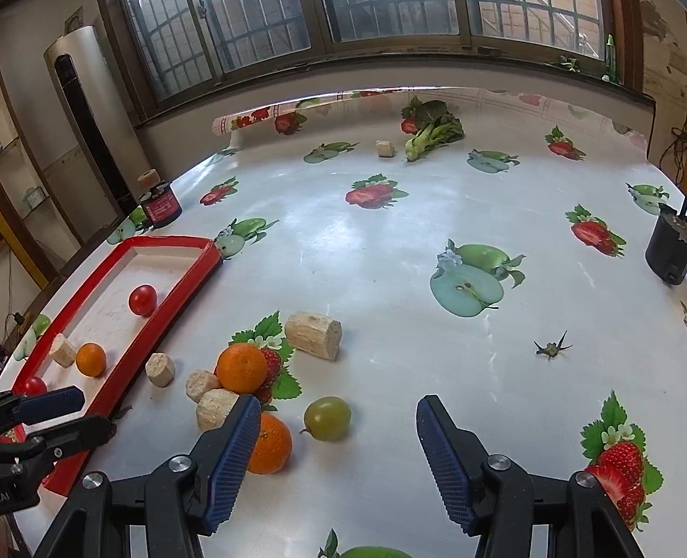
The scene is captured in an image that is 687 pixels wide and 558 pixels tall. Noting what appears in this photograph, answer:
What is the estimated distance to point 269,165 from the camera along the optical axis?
528 mm

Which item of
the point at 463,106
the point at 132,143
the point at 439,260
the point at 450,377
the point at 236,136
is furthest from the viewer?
the point at 132,143

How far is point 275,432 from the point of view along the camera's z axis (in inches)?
6.15

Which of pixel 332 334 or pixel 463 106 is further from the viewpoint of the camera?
pixel 463 106

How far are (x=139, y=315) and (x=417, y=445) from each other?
0.29 m

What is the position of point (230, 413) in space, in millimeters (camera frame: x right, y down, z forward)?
(-38, 45, 96)

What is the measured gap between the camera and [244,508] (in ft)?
0.48

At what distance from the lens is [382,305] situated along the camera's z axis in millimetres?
245

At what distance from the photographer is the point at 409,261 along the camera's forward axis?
0.904ft

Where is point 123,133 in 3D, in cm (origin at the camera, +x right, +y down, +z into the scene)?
(-133.5, -95.7, 148.7)

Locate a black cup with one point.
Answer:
(674,251)

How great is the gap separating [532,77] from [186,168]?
196.0 centimetres

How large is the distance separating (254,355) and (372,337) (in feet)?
0.28

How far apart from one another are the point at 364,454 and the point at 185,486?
125mm

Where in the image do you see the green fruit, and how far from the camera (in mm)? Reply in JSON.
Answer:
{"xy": [327, 418], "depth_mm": 165}

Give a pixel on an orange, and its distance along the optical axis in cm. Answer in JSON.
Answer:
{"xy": [272, 444], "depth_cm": 15.1}

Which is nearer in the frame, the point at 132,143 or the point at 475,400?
the point at 475,400

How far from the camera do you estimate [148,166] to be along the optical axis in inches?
68.30

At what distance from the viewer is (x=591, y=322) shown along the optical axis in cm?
19.4

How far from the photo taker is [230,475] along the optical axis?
0.244 feet
